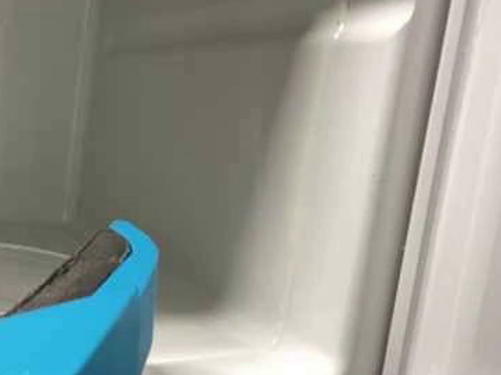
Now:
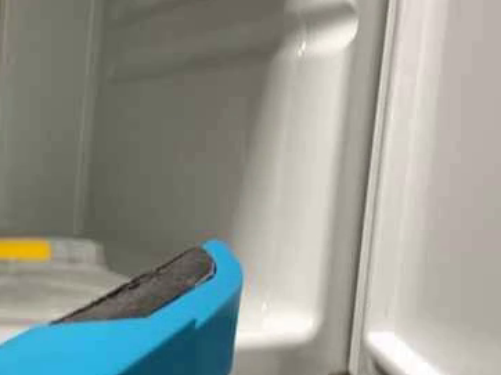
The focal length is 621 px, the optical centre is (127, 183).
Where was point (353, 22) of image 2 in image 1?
[409, 1]
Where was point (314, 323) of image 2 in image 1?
[336, 371]
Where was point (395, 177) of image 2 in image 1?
[457, 210]
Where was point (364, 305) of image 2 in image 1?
[402, 359]
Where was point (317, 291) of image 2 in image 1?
[342, 332]
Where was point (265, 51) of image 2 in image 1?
[291, 31]
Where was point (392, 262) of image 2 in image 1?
[446, 317]
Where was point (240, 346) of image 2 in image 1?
out of view
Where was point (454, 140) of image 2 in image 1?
out of view
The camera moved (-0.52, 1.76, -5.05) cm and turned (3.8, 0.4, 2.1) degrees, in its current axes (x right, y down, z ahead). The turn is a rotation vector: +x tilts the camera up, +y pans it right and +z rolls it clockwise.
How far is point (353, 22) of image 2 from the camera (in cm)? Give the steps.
Match in image 1: (409, 1)
Lens distortion: small
Corrected for the turn = (409, 1) rotated by (-3.8, -0.4, -2.1) degrees = (393, 36)
Shift in x = 393 - 353 = 40 px
Pixels from centre = 393 - 127 = 266 px
Depth = (focal length * move right - pixels from centre * move ahead) / shift = (621 * (-0.52) - 266 * (-5.05)) / 40 = (-322.92 - (-1343.3)) / 40 = 1020.38 / 40 = 25.5 cm
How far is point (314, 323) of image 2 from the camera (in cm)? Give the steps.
Match in image 1: (336, 371)
Lens distortion: small
Corrected for the turn = (336, 371) rotated by (-3.8, -0.4, -2.1) degrees = (343, 408)
Shift in y = 408 - 323 = 85 px
Pixels from centre = 408 - 183 = 225 px
Depth = (focal length * move down - pixels from centre * move ahead) / shift = (621 * 1.76 - 225 * (-5.05)) / 85 = (1092.96 - (-1136.25)) / 85 = 2229.21 / 85 = 26.2 cm
